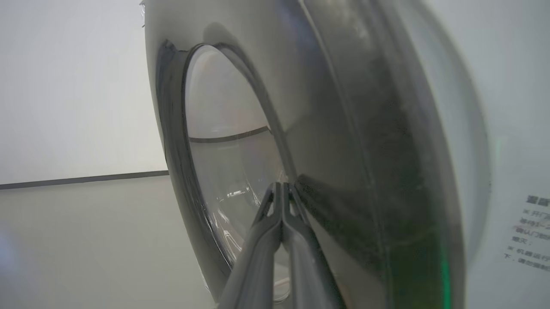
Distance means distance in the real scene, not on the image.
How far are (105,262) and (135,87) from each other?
941mm

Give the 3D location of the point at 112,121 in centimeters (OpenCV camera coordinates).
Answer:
(-94.8, -19.3, 119.9)

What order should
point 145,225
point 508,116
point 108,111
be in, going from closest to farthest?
point 508,116 < point 145,225 < point 108,111

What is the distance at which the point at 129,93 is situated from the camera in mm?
1177

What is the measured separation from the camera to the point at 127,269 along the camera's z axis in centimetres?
66.8

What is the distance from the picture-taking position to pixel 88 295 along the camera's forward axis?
587mm

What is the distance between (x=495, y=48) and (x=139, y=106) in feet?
4.829

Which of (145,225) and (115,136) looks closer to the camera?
(145,225)

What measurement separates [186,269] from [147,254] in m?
0.190

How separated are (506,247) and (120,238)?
3.402 ft

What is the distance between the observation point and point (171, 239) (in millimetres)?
818

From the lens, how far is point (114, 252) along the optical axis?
729mm

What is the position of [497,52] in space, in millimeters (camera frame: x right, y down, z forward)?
(105, -49, 93)

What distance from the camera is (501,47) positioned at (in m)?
0.092

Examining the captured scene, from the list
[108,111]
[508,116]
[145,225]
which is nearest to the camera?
[508,116]

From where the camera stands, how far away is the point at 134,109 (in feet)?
3.995

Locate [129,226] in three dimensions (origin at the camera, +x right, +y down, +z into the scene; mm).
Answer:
(-616, 303, 873)

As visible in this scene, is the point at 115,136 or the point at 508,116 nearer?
the point at 508,116

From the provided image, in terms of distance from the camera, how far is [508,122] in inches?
3.88

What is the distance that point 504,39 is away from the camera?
0.090 meters

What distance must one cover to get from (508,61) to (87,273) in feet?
3.322

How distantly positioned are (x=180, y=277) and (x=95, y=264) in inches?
12.38
